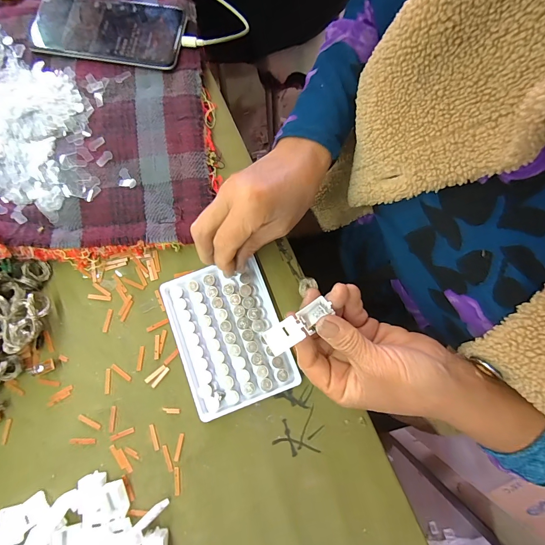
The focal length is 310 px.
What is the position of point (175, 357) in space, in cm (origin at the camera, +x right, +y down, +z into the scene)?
(-9.0, 7.8, 28.7)

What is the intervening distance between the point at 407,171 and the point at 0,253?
357mm

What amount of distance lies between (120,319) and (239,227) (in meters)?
0.157

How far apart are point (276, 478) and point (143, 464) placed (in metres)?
0.116

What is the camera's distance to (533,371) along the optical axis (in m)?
0.205

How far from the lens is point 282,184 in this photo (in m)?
0.238

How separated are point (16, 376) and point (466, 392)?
37.6 centimetres

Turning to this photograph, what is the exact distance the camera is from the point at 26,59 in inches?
13.22

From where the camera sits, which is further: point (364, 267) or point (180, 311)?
point (364, 267)

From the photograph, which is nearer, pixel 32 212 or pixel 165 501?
pixel 165 501

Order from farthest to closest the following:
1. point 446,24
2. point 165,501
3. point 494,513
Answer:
point 494,513 → point 165,501 → point 446,24

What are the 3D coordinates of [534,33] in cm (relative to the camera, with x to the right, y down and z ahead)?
(14.3, -13.0, 16.9)

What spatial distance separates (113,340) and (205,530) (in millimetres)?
179

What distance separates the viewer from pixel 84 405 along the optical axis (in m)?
0.281

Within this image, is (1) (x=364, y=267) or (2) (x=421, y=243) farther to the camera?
(1) (x=364, y=267)

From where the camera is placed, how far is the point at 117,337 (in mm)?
291

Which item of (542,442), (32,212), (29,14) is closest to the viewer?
(542,442)

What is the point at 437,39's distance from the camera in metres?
0.195

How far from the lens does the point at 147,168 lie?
1.014 ft

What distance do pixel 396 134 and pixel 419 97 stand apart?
0.027 meters

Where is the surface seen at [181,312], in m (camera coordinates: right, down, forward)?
(-0.084, 0.037, 0.287)

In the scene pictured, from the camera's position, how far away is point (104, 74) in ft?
1.079

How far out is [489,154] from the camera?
202 millimetres
